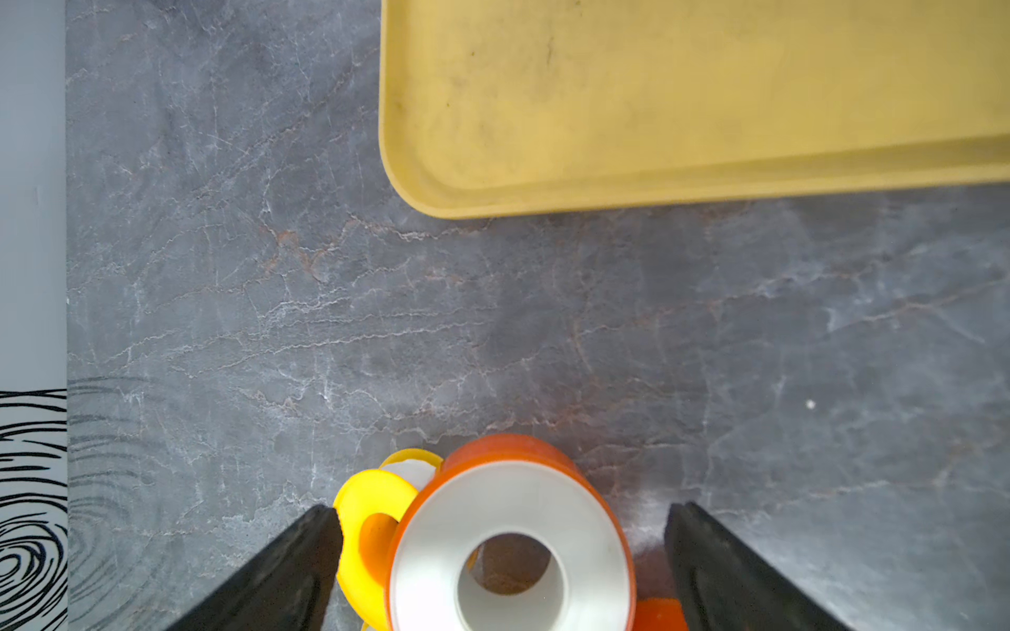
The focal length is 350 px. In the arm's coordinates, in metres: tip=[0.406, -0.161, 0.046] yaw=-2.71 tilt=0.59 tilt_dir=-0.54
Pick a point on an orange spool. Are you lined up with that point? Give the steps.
Orange spool: pixel (436, 547)
Where the gripper would land: (509, 508)
Offset right in the image ≈ -0.019 m
Offset up in the image ≈ -0.010 m
Image right, in the arm's axes = (cos(yaw), sin(yaw)) = (cos(-2.71), sin(-2.71)) = (-0.908, -0.418)
Image up, in the arm's axes = (-sin(yaw), cos(yaw)) = (0.418, -0.908)
Move = offset right × image right + offset up × image up = -0.019 × (-0.908, -0.418) + (-0.010) × (0.418, -0.908) = (0.013, 0.017) m
New position = tip + move = (0.406, -0.161) + (0.013, 0.017) = (0.419, -0.144) m
Length of the move = √(0.013² + 0.017²) = 0.021 m
Lined up (within 0.02 m)? 0.021 ≥ 0.02, so no
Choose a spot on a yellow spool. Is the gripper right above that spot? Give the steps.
Yellow spool: pixel (367, 519)
Where the gripper would land: (509, 508)
Offset right in the image ≈ -0.065 m
Offset up in the image ≈ -0.023 m
Image right, in the arm's axes = (cos(yaw), sin(yaw)) = (cos(-2.71), sin(-2.71)) = (-0.908, -0.418)
Image up, in the arm's axes = (-sin(yaw), cos(yaw)) = (0.418, -0.908)
Move = offset right × image right + offset up × image up = -0.065 × (-0.908, -0.418) + (-0.023) × (0.418, -0.908) = (0.049, 0.048) m
New position = tip + move = (0.406, -0.161) + (0.049, 0.048) = (0.455, -0.113) m
Length of the move = √(0.049² + 0.048²) = 0.069 m
Lined up (within 0.02 m)? 0.069 ≥ 0.02, so no
